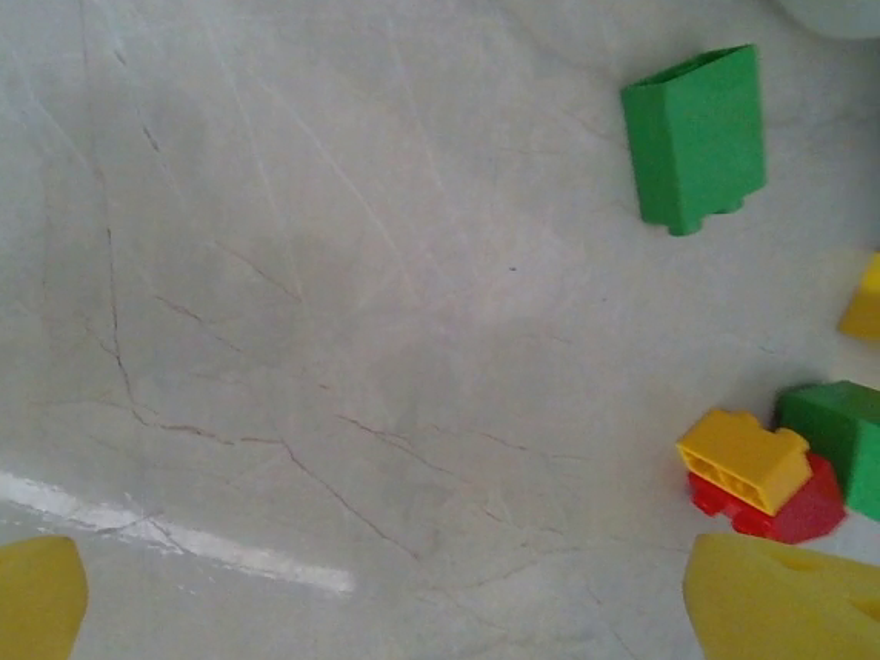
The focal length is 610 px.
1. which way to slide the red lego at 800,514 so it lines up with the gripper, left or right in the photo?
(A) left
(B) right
A
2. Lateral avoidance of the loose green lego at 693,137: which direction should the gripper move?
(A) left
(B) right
A
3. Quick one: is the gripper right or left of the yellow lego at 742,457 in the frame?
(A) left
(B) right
A
